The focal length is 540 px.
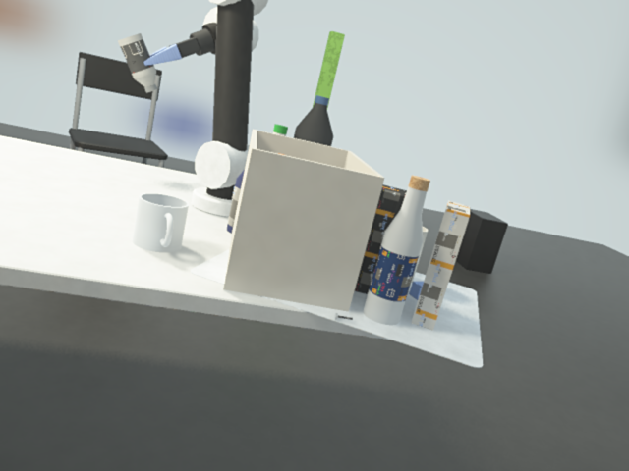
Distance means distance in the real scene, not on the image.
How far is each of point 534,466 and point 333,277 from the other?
1229 mm

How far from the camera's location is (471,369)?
222.3cm

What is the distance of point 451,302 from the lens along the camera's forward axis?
3.341ft

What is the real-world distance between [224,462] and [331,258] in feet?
2.615

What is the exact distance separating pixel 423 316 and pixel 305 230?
23.9 centimetres

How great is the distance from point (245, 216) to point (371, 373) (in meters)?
1.347

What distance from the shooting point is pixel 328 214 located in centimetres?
80.7

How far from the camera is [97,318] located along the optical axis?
6.262ft

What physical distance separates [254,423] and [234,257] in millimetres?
888

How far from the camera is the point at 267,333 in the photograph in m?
2.108

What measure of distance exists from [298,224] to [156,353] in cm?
116.2

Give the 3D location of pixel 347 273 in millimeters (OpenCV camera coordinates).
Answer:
(51, 59, 836)

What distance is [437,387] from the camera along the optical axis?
6.586 ft

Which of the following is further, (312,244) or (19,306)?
(19,306)

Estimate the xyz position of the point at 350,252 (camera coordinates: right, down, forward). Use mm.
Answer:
(55, 26, 827)

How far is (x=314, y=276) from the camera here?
832mm

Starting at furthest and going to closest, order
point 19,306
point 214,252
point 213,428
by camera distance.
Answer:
1. point 19,306
2. point 213,428
3. point 214,252

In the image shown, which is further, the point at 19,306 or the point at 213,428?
the point at 19,306

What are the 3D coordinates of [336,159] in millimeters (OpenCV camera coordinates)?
(44, -153, 1081)

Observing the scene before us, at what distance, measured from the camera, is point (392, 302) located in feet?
2.725

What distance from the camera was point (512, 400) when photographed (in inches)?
80.35

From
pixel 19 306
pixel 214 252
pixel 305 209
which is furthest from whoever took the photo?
pixel 19 306
